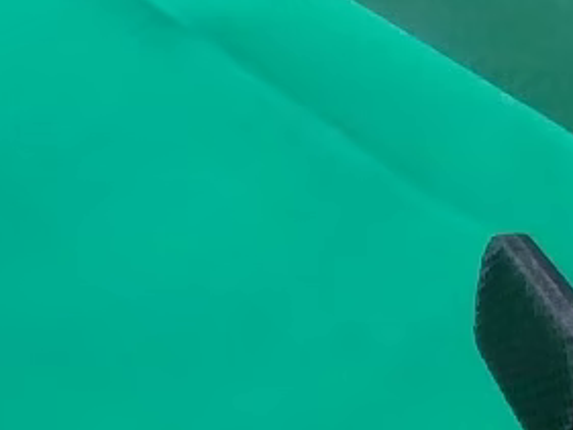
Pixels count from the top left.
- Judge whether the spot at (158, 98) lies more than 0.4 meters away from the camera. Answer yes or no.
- Yes.
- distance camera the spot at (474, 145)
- ~0.527 meters.
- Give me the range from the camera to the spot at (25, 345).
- ~0.507 meters.
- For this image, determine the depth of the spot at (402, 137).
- ~0.536 meters.
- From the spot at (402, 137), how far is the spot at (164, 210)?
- ~0.147 meters.
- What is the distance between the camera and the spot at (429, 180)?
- ~0.519 meters.
